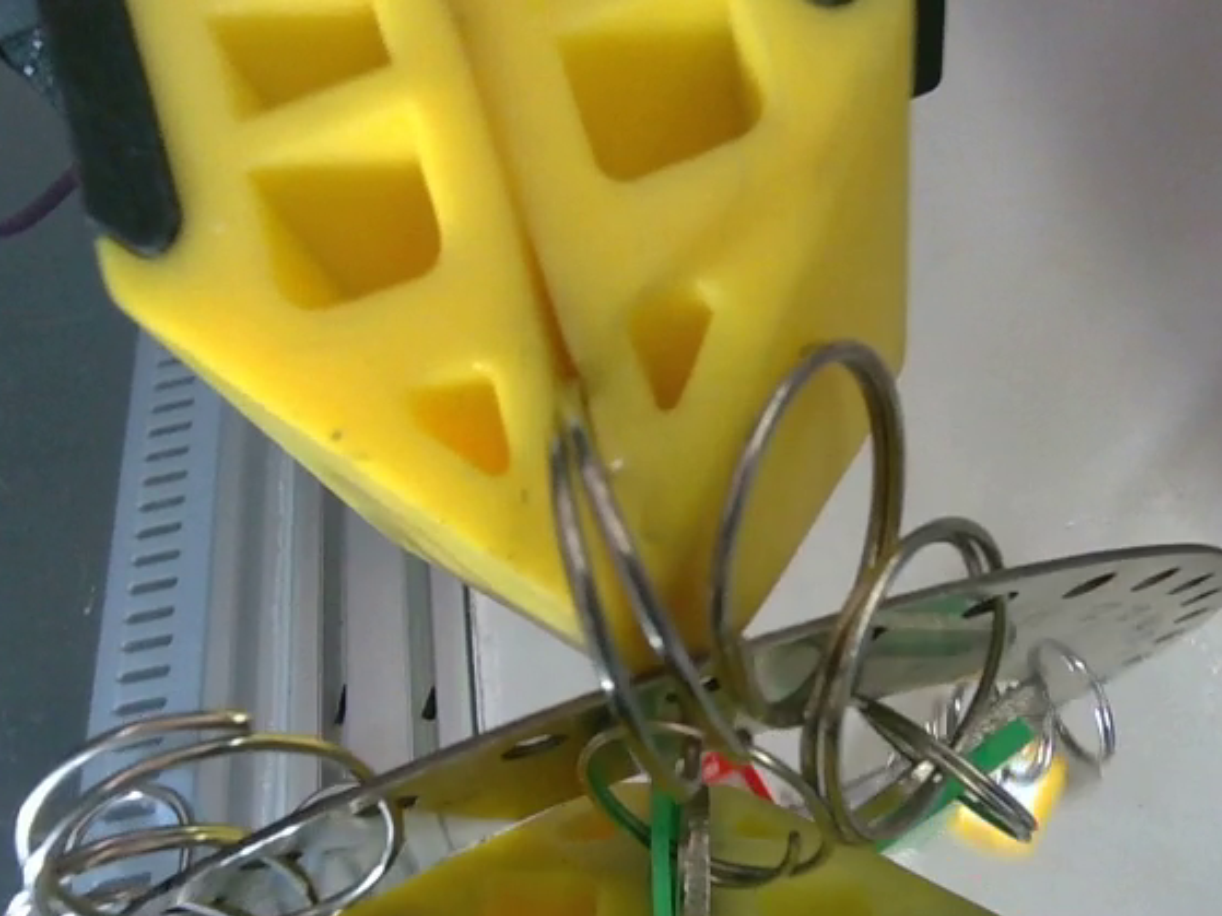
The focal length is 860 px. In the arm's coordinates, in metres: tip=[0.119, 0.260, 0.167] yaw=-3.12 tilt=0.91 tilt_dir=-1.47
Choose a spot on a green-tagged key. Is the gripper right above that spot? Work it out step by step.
Green-tagged key: pixel (667, 875)
Going straight down, the gripper lands at: (731, 888)
Gap right in the picture ≈ 0.002 m
Gap up in the picture ≈ -0.006 m
Picture right, in the arm's axes = (cos(yaw), sin(yaw)) = (cos(-3.12), sin(-3.12)) = (-1.000, -0.022)
Picture up, in the arm's axes = (-sin(yaw), cos(yaw)) = (0.022, -1.000)
Move = gap right × picture right + gap up × picture up = 0.002 × (-1.000, -0.022) + (-0.006) × (0.022, -1.000) = (-0.002, 0.006) m
Target = tip + move = (0.119, 0.260) + (-0.002, 0.006) = (0.117, 0.266) m
Distance to move = √((-0.002)² + 0.006²) = 0.006 m
Lined up (within 0.02 m)? 0.006 < 0.02, so yes
